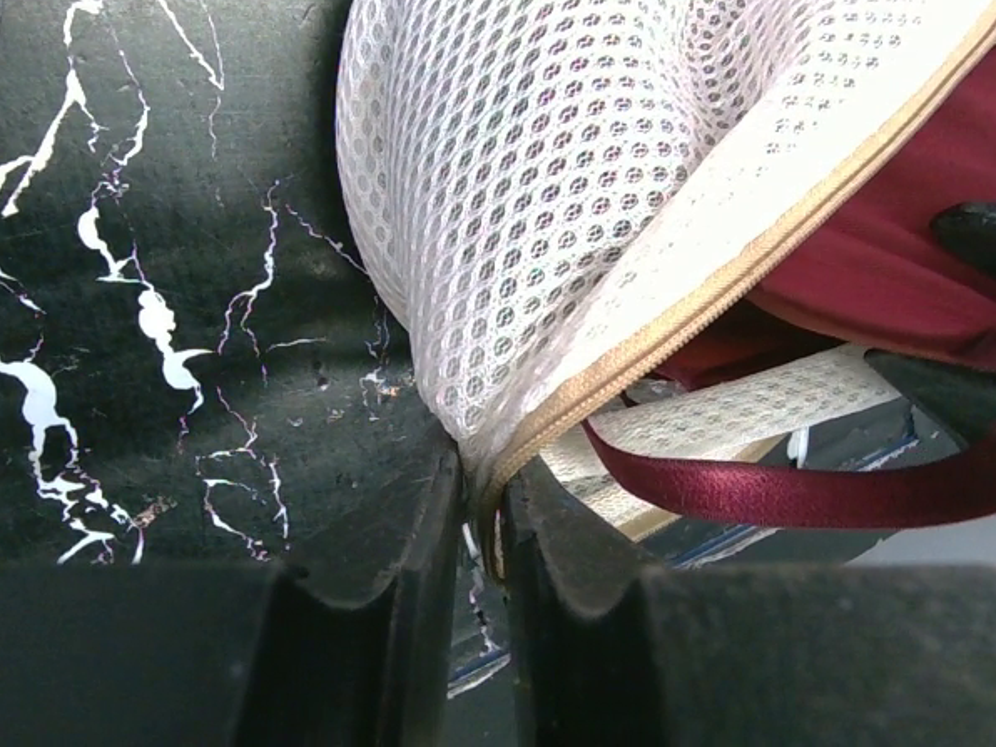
Centring the tan zipper tape at column 675, row 328 horizontally in the photo means moving it to the left.
Toward the tan zipper tape at column 675, row 328, the bag at column 627, row 107 must move in the image in this vertical direction: down.
The correct sideways move for the gripper to avoid the bag at column 627, row 107 is to the left.
